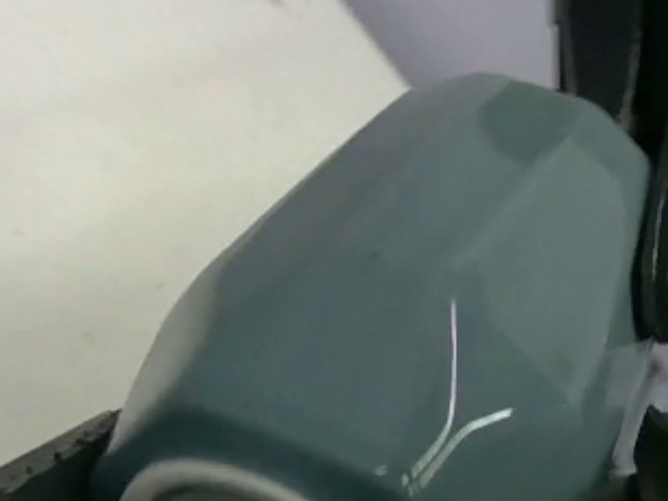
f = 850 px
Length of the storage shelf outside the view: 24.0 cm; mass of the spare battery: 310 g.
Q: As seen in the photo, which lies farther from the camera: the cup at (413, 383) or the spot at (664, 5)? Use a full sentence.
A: Comparing how far the cup at (413, 383) and the spot at (664, 5) are from the camera, the farther is the spot at (664, 5).
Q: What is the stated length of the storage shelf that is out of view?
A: 24.0 cm
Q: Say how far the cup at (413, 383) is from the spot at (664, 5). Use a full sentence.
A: The vector from the cup at (413, 383) to the spot at (664, 5) has a length of 0.148 m.
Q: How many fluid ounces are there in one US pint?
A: 16 US fluid ounces
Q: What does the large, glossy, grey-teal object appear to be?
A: It appears to be a ceramic cup or a similar vessel lying on its side.
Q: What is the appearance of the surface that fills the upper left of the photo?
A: A plain, off-white surface
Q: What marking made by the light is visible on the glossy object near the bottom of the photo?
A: Bright, thin streaks of reflected light form a branching shape on its surface.
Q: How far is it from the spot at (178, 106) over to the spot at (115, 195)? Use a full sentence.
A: The distance of the spot at (178, 106) from the spot at (115, 195) is about 0.104 m.
